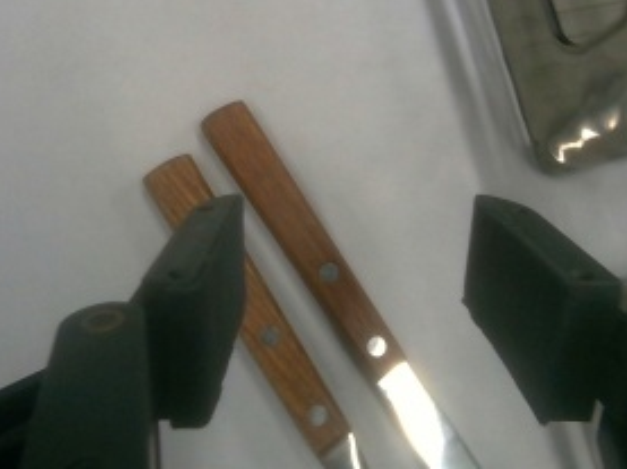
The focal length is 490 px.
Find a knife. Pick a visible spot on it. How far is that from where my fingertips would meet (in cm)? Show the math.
Where the fingertips would meet: at (350, 226), depth ≈ 11.2 cm
Knife: at (236, 137), depth ≈ 16.1 cm
Ahead = object depth - fingertip depth = 16.1 - 11.2 = 4.9 cm
Right of the fingertips ≈ -3.3 cm
Down from the fingertips ≈ -2.6 cm
Straight-line distance = √(ahead² + right² + down²) = √(4.9² + (-3.3)² + (-2.6)²) = 6.5 cm
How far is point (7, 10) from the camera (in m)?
0.159
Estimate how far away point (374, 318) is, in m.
0.161
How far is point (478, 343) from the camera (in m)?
0.167
